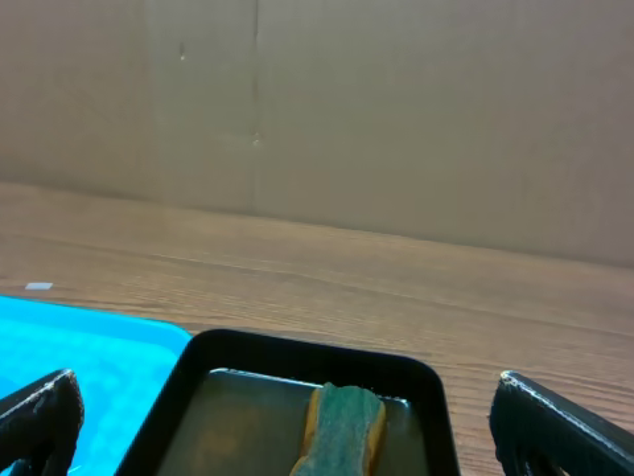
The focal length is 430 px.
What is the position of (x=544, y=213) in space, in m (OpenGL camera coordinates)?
(0.305, 0.033, -0.598)

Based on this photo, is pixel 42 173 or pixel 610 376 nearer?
pixel 610 376

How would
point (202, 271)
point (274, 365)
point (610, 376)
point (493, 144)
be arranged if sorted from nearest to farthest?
point (274, 365) < point (610, 376) < point (202, 271) < point (493, 144)

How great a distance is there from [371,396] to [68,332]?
0.270 meters

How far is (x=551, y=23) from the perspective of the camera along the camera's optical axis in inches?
19.57

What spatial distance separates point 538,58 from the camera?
0.515 meters

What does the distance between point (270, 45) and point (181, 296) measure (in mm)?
335

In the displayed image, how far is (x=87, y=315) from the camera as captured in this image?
377 mm

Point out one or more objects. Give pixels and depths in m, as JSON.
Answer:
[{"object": "black tray", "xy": [196, 384], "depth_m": 0.324}, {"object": "sponge", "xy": [342, 426], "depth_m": 0.274}]

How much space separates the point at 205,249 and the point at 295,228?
0.468 feet

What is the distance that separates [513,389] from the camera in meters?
0.090

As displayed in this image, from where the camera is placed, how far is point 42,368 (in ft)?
1.070

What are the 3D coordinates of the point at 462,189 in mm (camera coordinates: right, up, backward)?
(196, 65, -597)

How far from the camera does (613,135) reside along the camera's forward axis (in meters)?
0.543

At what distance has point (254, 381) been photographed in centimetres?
34.0

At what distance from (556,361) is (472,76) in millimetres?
334

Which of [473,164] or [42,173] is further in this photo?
[42,173]

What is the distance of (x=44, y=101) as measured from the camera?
2.056 ft
